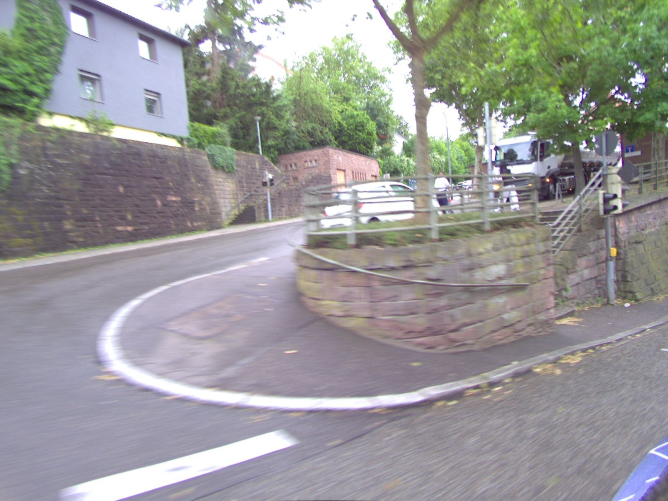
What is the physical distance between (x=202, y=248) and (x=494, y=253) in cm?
973

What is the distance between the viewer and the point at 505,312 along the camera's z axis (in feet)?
21.3

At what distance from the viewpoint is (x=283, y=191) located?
2926 centimetres

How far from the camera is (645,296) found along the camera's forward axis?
11.1 m

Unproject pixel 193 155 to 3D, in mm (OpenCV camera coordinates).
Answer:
(-8241, -5377, 24194)

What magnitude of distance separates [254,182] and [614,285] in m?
25.3

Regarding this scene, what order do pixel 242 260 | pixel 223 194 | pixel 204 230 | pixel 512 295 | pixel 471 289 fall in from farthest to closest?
pixel 223 194
pixel 204 230
pixel 242 260
pixel 512 295
pixel 471 289

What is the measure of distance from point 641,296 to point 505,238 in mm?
7151

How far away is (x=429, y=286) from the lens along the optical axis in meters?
5.66

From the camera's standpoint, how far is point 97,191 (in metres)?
18.3

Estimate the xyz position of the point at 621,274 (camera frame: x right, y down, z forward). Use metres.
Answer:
(7.76, 0.63, 11.25)

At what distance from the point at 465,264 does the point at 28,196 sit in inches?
665

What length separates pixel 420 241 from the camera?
598 cm

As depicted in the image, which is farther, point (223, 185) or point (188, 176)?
point (223, 185)

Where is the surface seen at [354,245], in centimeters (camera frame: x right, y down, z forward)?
(29, -7, 590)

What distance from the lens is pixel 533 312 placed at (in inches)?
276

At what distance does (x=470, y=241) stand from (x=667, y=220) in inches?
458

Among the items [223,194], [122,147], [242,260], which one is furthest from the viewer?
[223,194]

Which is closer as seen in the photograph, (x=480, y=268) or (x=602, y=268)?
(x=480, y=268)

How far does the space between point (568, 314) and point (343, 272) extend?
5.53 metres

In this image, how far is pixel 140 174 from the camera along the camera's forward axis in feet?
67.3

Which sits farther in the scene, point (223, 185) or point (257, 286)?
point (223, 185)

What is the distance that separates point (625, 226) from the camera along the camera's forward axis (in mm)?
11149
